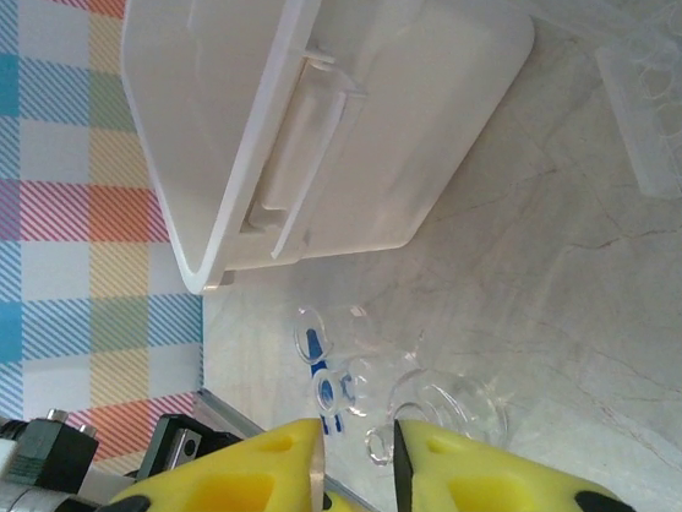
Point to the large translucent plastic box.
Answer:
(321, 114)

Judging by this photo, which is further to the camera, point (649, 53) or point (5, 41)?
point (5, 41)

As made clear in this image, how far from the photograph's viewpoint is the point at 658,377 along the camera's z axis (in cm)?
23.5

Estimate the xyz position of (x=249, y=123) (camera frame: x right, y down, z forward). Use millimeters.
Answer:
(-42, -61, 223)

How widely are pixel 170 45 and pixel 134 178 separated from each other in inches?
14.35

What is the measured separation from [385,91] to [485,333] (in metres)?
0.174

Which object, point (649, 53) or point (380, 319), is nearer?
point (649, 53)

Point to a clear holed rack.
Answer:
(676, 114)

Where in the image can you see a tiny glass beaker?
(333, 390)

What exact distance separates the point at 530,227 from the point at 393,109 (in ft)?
0.371

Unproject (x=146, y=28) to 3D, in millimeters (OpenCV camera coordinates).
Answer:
(-181, -211, 451)

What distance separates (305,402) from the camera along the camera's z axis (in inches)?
20.58

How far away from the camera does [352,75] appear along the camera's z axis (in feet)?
0.747

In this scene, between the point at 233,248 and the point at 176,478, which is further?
the point at 233,248

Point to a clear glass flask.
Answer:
[456,402]

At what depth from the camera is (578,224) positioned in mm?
269

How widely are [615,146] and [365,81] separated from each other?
0.138 m

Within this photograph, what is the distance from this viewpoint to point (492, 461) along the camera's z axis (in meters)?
0.071

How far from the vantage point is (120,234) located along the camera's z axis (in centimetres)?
76.9

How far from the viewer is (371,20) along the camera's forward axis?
21.4 centimetres

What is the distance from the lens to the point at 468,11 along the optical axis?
243mm
